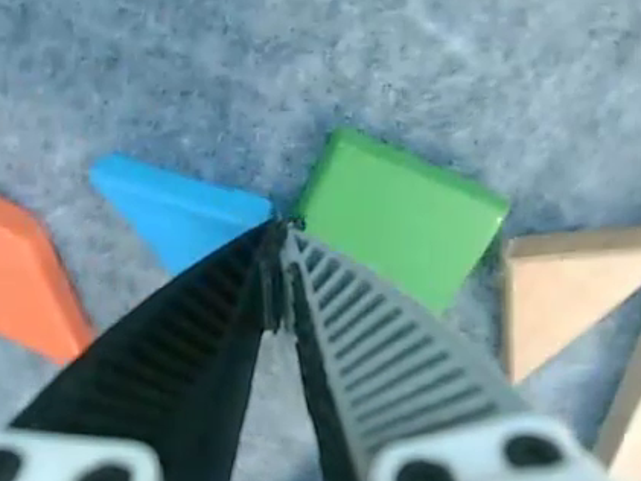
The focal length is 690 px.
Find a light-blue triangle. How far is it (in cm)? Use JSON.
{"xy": [183, 216], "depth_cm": 12.7}
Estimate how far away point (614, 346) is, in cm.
14.6
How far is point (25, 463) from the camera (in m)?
0.072
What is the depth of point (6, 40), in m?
0.125
